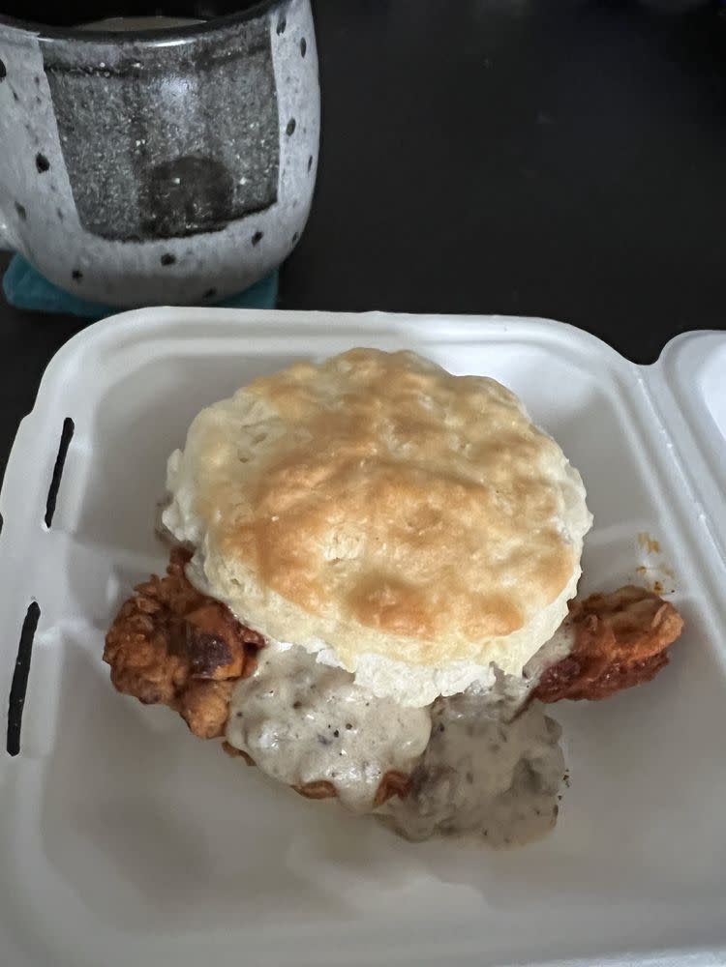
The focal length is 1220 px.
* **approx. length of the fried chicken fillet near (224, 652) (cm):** 14
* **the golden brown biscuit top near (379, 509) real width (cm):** 10
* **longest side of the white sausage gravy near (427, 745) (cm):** 8
